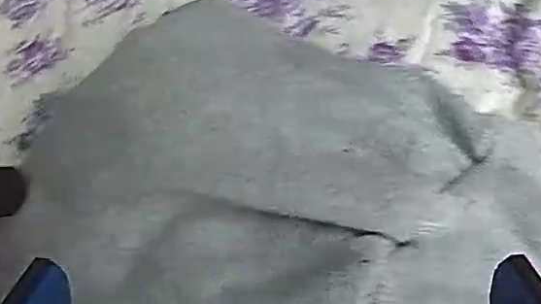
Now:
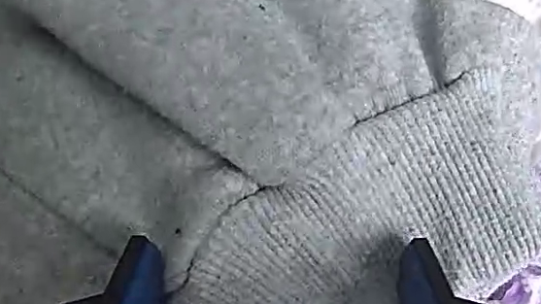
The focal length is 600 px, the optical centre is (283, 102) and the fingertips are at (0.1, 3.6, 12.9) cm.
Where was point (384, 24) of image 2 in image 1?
[425, 135]
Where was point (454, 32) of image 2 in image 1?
[471, 128]
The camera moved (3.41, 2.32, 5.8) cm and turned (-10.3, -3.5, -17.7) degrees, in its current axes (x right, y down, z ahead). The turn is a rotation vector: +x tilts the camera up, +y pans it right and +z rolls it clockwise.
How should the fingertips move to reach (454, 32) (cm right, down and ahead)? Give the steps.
Same point in image 1: (471, 128)
Lens distortion: too large to triangulate
Depth by eye ~ 14.9 cm
Right of the camera ~ 4.4 cm
Down from the camera ~ -1.8 cm
From the fingertips = (right, down, depth) - fingertips = (4.4, -1.8, 14.9) - (0.1, 3.6, 12.9) = (4.3, -5.4, 2.0) cm
Between the fingers? no
